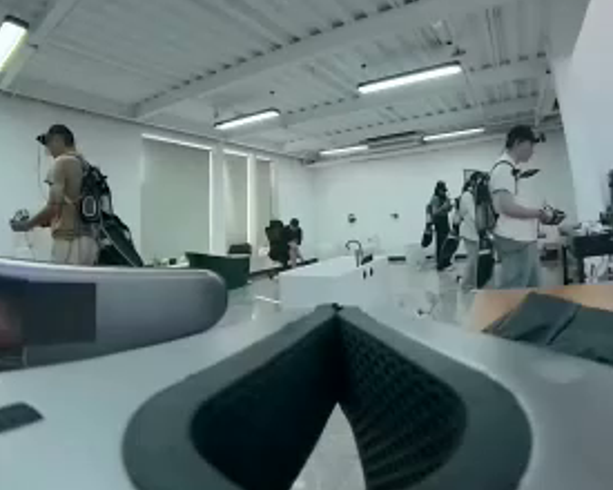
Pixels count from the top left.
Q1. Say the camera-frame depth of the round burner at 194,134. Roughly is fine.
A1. I can't spot any round burner.

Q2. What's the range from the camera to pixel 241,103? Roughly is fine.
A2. Roughly 4.8 metres.

